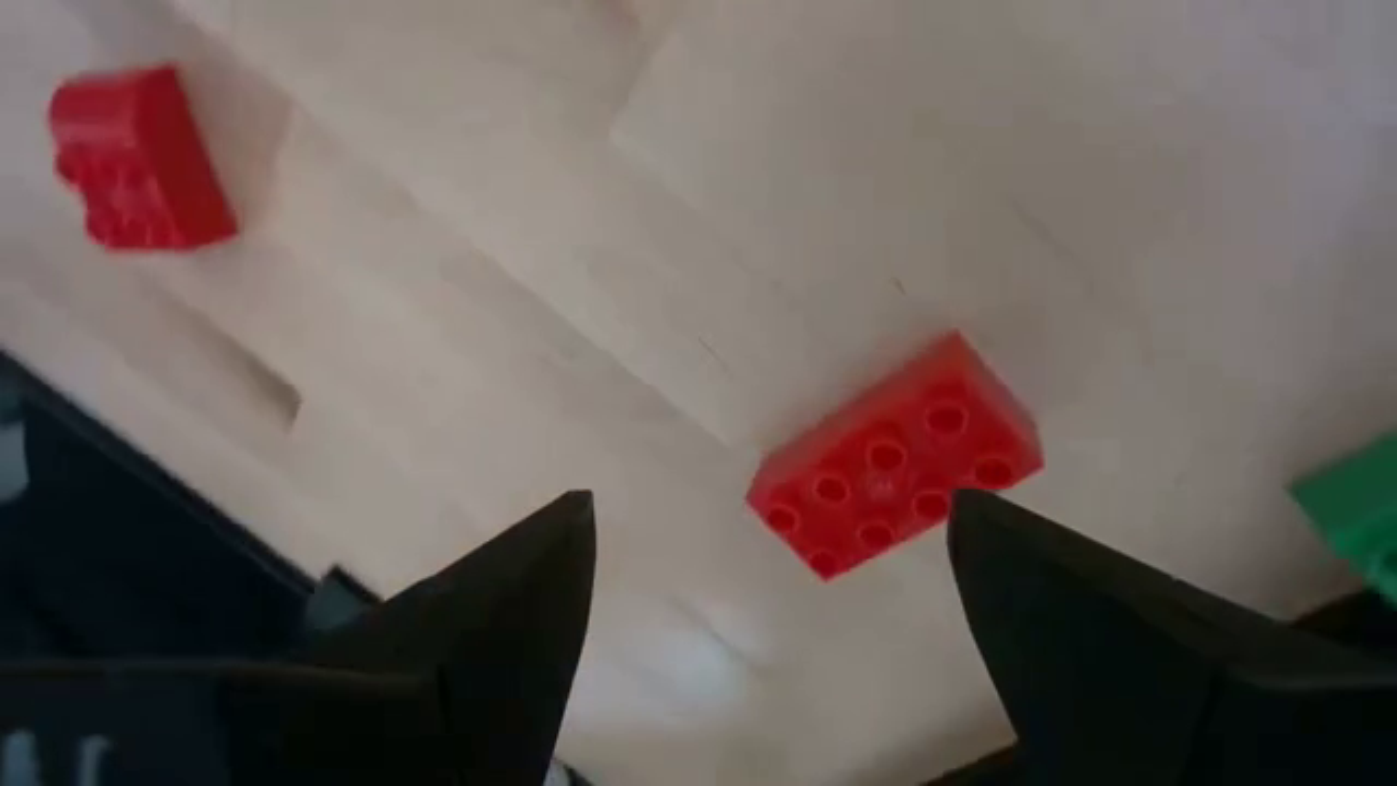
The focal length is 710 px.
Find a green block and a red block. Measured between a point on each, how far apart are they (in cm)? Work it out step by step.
Green block: pixel (1345, 492), depth ≈ 14.1 cm
Red block: pixel (933, 435), depth ≈ 14.8 cm
Offset across the image ≈ 8.3 cm
Depth offset = 14.8 − 14.1 = 0.7 cm
Distance = √(offset across the image² + depth offset²) = √(8.3² + 0.7²) = 8.3 cm
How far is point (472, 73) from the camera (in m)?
0.16
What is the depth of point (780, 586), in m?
0.21
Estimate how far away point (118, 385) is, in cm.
27.4
